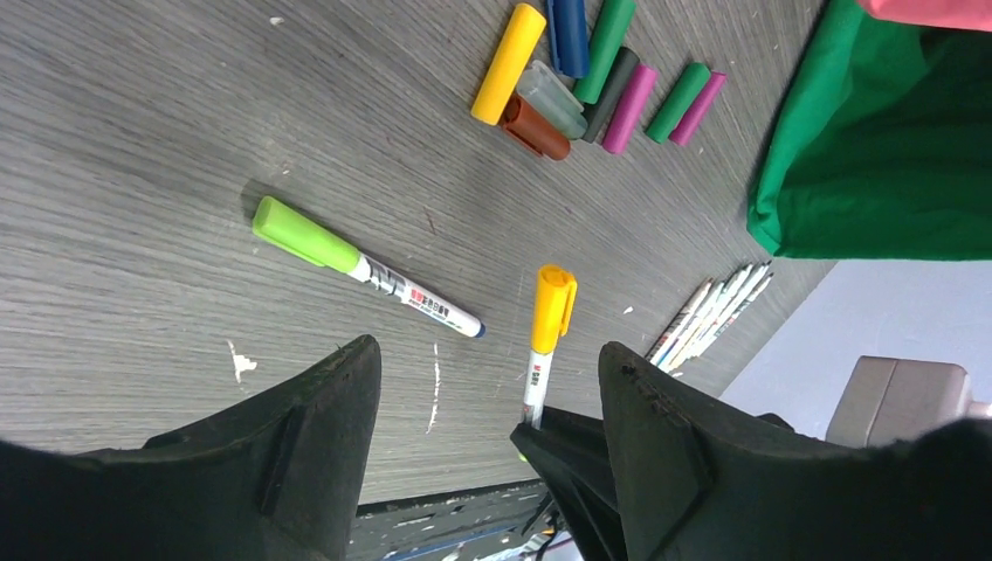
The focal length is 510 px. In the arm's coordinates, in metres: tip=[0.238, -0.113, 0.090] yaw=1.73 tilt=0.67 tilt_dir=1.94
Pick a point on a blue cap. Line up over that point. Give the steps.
Blue cap: pixel (570, 32)
Spot straight below the gripper: (366, 223)
Error right in the picture: about 0.087 m
Error up in the picture: about 0.056 m
Picture right, in the arm's axes = (cos(yaw), sin(yaw)) = (cos(1.73), sin(1.73)) = (-0.159, 0.987)
Picture up, in the arm's axes = (-sin(yaw), cos(yaw)) = (-0.987, -0.159)
Move = error right * picture right + error up * picture up = 0.087 * (-0.159, 0.987) + 0.056 * (-0.987, -0.159) = (-0.069, 0.077) m
Target = tip + move = (0.238, -0.113) + (-0.069, 0.077) = (0.169, -0.036) m
Length of the move = sqrt((-0.069)^2 + 0.077^2) = 0.103 m
Lined up already (within 0.02 m)? 0.103 >= 0.02, so no
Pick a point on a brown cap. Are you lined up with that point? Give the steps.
Brown cap: pixel (525, 125)
Spot straight below the gripper: (366, 223)
Error right in the picture: about 0.067 m
Error up in the picture: about 0.025 m
Picture right, in the arm's axes = (cos(yaw), sin(yaw)) = (cos(1.73), sin(1.73)) = (-0.159, 0.987)
Picture up, in the arm's axes = (-sin(yaw), cos(yaw)) = (-0.987, -0.159)
Move = error right * picture right + error up * picture up = 0.067 * (-0.159, 0.987) + 0.025 * (-0.987, -0.159) = (-0.035, 0.062) m
Target = tip + move = (0.238, -0.113) + (-0.035, 0.062) = (0.203, -0.051) m
Length of the move = sqrt((-0.035)^2 + 0.062^2) = 0.071 m
Lined up (within 0.02 m)? 0.071 >= 0.02, so no
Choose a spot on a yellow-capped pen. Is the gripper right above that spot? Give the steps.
Yellow-capped pen: pixel (556, 281)
Spot straight below the gripper: (366, 223)
Error right in the picture: about 0.040 m
Error up in the picture: about -0.008 m
Picture right, in the arm's axes = (cos(yaw), sin(yaw)) = (cos(1.73), sin(1.73)) = (-0.159, 0.987)
Picture up, in the arm's axes = (-sin(yaw), cos(yaw)) = (-0.987, -0.159)
Move = error right * picture right + error up * picture up = 0.040 * (-0.159, 0.987) + (-0.008) * (-0.987, -0.159) = (0.002, 0.041) m
Target = tip + move = (0.238, -0.113) + (0.002, 0.041) = (0.240, -0.072) m
Length of the move = sqrt(0.002^2 + 0.041^2) = 0.041 m
Lined up (within 0.02 m)? 0.041 >= 0.02, so no
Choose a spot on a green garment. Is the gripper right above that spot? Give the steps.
Green garment: pixel (873, 192)
Spot straight below the gripper: (366, 223)
Error right in the picture: about 0.350 m
Error up in the picture: about -0.084 m (measured in the arm's xy plane; from this camera angle, the point appears above the landing spot)
Picture right, in the arm's axes = (cos(yaw), sin(yaw)) = (cos(1.73), sin(1.73)) = (-0.159, 0.987)
Picture up, in the arm's axes = (-sin(yaw), cos(yaw)) = (-0.987, -0.159)
Move = error right * picture right + error up * picture up = 0.350 * (-0.159, 0.987) + (-0.084) * (-0.987, -0.159) = (0.027, 0.359) m
Target = tip + move = (0.238, -0.113) + (0.027, 0.359) = (0.265, 0.246) m
Length of the move = sqrt(0.027^2 + 0.359^2) = 0.360 m
Lined up (within 0.02 m)? 0.360 >= 0.02, so no
